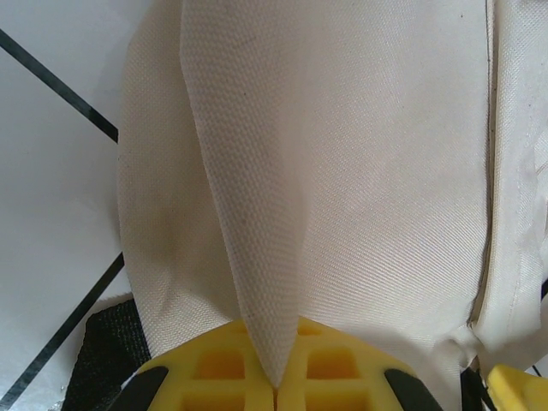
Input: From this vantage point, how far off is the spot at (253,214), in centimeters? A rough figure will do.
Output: Roughly 7 cm from the viewpoint.
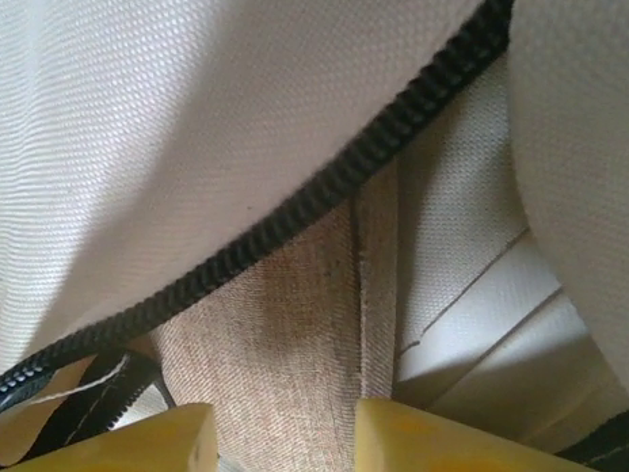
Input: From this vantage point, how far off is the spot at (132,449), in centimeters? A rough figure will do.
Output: Roughly 7 cm from the viewpoint.
